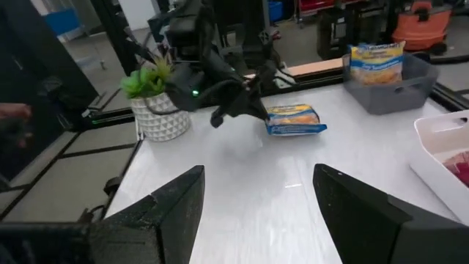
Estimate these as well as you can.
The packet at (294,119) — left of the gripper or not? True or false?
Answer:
False
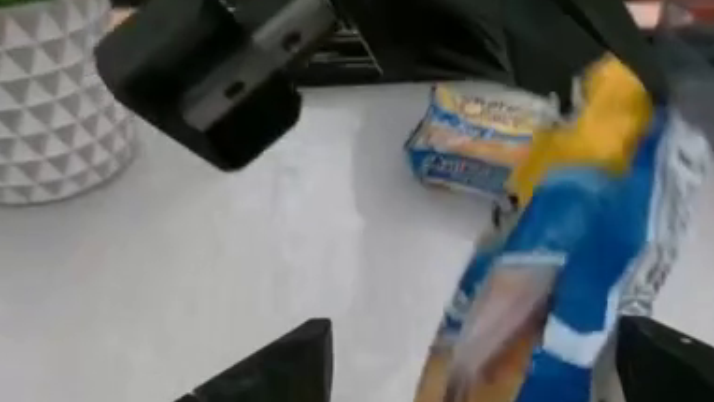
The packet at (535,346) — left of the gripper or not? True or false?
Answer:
False
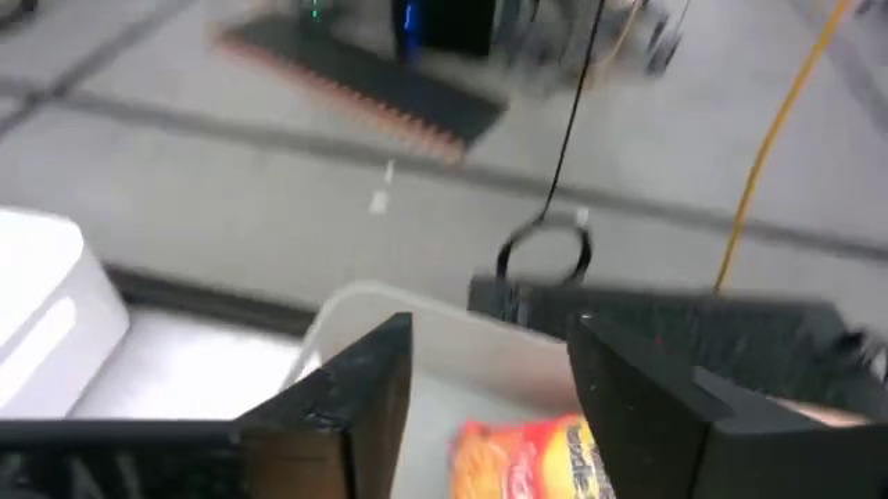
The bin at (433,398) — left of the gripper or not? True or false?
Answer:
True
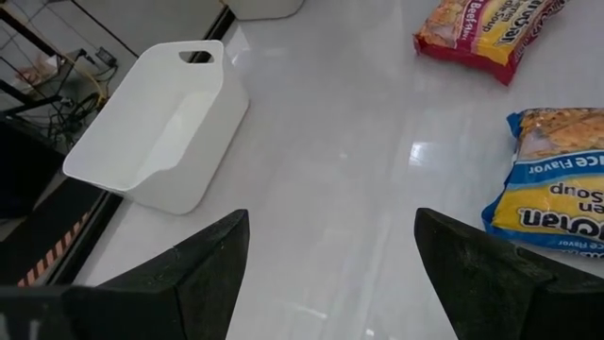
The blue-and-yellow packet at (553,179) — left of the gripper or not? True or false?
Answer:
False
